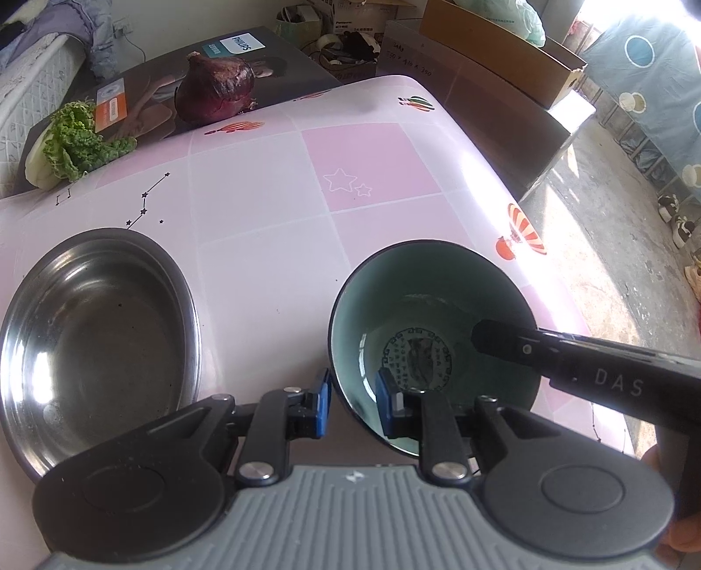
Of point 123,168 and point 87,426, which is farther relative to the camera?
point 123,168

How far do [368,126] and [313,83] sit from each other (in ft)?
0.630

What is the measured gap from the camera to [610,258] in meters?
0.939

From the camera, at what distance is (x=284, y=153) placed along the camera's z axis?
0.842 feet

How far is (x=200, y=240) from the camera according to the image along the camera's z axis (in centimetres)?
21.5

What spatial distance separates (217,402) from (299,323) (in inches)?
4.58

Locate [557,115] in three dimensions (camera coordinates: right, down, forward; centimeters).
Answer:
(45.2, -40.8, 53.4)

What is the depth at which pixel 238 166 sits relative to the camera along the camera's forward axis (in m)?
0.245

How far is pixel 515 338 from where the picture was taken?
0.442 feet

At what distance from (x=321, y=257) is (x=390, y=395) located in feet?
0.447

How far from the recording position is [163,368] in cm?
17.4

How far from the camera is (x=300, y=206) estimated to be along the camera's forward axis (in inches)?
9.33

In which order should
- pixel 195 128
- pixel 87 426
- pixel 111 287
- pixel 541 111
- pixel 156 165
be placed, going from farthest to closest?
pixel 541 111, pixel 195 128, pixel 156 165, pixel 111 287, pixel 87 426

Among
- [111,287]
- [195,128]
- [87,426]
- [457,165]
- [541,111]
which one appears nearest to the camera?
[87,426]

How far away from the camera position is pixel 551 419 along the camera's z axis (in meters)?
0.193

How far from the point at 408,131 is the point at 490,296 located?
0.696ft

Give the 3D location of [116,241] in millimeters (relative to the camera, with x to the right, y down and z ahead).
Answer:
(-150, -37, 165)

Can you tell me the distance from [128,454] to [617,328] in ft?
3.962

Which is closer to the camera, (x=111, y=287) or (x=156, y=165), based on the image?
(x=111, y=287)

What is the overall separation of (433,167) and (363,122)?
3.27 inches

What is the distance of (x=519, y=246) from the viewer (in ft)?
0.822

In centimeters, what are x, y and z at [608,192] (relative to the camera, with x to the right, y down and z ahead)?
(119.3, -50.3, 111.6)
